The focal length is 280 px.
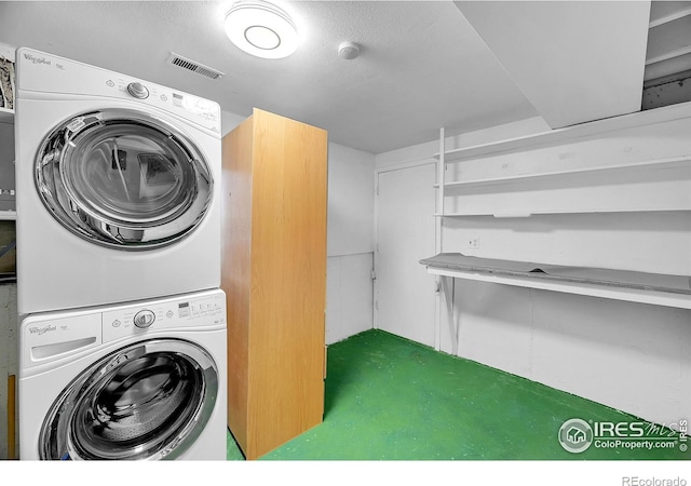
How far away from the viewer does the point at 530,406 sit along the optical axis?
2.03 meters

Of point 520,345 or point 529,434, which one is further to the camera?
point 520,345

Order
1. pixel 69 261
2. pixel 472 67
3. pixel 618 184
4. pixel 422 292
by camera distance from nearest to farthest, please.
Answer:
pixel 69 261 → pixel 472 67 → pixel 618 184 → pixel 422 292

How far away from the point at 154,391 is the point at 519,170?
289 centimetres

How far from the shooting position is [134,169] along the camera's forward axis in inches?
43.4

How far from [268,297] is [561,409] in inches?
86.8

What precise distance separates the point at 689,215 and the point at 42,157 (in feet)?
10.5

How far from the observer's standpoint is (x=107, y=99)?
1002mm

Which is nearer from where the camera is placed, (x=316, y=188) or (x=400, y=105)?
(x=316, y=188)

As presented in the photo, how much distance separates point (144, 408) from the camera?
115cm

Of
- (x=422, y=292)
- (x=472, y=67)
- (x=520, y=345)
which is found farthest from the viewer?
(x=422, y=292)

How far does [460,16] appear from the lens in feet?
4.02

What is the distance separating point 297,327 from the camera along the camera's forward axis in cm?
168

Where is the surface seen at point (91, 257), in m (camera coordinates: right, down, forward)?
(-0.89, 0.05, 0.98)

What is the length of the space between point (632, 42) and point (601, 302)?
69.8 inches

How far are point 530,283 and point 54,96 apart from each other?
2.53m

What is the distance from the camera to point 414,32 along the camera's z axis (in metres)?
1.33

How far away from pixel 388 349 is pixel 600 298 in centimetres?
184

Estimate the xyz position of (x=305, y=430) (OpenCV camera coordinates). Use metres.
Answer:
(-0.25, 1.17, 1.74)

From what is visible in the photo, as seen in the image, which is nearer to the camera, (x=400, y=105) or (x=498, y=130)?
(x=400, y=105)

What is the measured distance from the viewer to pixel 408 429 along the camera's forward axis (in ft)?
5.83

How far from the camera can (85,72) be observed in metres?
0.97

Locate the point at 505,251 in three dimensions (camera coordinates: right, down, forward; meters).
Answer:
(1.43, 0.07, 2.50)
